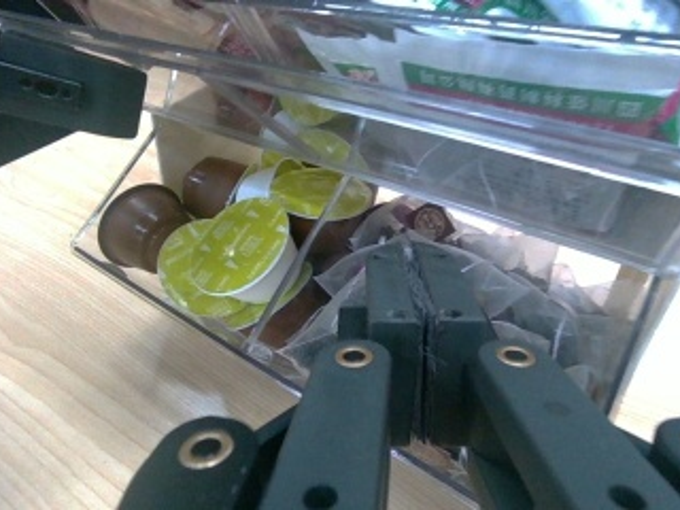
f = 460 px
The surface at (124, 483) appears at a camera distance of 9.2 inches.
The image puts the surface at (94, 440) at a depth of 9.9 inches.
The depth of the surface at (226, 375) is 10.8 inches.
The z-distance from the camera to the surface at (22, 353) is 11.9 inches.
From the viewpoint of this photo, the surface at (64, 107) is 6.1 inches away.
